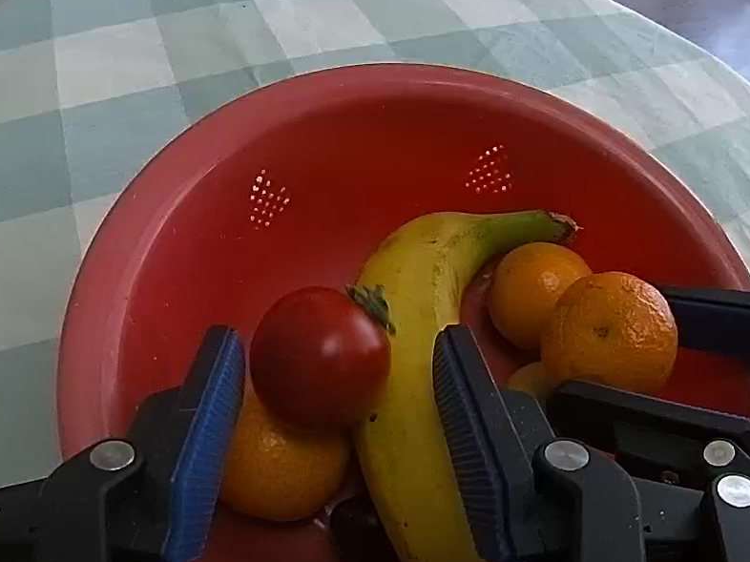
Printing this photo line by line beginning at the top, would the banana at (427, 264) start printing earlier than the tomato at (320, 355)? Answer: yes
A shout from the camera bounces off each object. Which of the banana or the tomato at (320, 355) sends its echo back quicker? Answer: the tomato
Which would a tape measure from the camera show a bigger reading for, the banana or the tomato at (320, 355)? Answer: the banana
